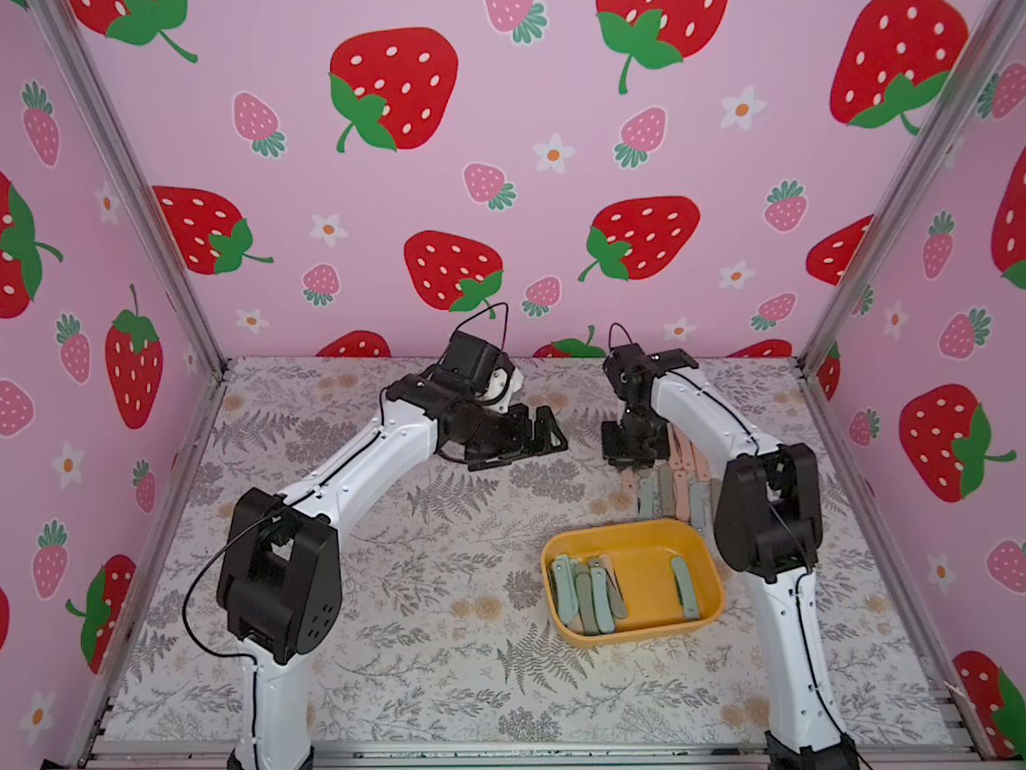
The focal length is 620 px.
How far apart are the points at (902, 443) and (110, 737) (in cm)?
123.5
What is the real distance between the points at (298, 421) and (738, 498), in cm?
78.9
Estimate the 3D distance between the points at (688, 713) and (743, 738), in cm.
7.1
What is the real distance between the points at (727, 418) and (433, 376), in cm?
33.7
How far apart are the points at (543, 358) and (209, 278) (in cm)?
64.1
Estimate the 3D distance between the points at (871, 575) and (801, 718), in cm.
40.8
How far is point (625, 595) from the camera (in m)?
0.92
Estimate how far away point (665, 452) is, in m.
0.94
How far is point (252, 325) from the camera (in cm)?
120.1
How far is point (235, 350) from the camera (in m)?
1.23
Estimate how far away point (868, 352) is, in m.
1.15
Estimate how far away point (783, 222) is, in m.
1.05
